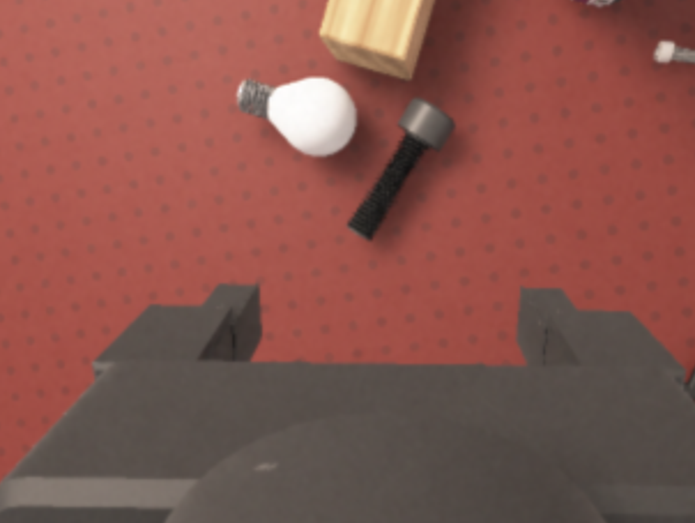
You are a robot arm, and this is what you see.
Input: whats closer to the camera the bulb at x=302, y=111 or the point at x=291, y=275
Output: the bulb at x=302, y=111
Input: Estimate, in the real 3D scene, the distance from the bulb at x=302, y=111 to the bolt at x=417, y=139.
Output: approx. 5.5 cm
Input: Estimate how far the point at x=426, y=125 lies from the point at x=10, y=434 in the physical scene.
Output: approx. 29.0 cm
Input: how far apart the point at x=291, y=275 and the point at x=403, y=100
Output: approx. 10.8 cm
Input: What's the z-distance of the bolt at x=417, y=139 from the camera?
Output: approx. 26.9 cm
Input: Please report the distance between the lens and the point at x=426, y=125.
Output: approx. 26.3 cm
Input: Pick the farther one: the point at x=523, y=93 or the point at x=10, y=434.
Output: the point at x=10, y=434
Input: If you measured from the camera, would the point at x=403, y=100 or the point at x=1, y=291 be closer?
Output: the point at x=403, y=100
